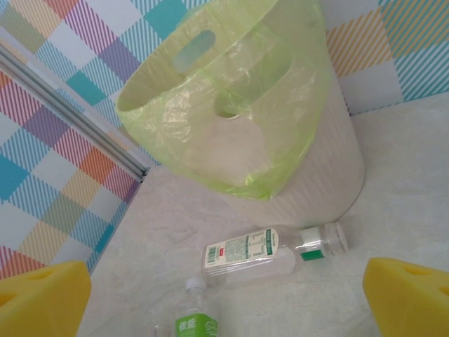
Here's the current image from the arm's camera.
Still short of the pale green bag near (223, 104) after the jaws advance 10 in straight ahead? no
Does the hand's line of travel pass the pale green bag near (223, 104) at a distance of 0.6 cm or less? no
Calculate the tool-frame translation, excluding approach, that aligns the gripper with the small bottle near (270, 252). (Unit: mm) right by 62 mm; down by 186 mm
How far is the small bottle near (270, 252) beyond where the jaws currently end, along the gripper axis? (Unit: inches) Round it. ~8 in
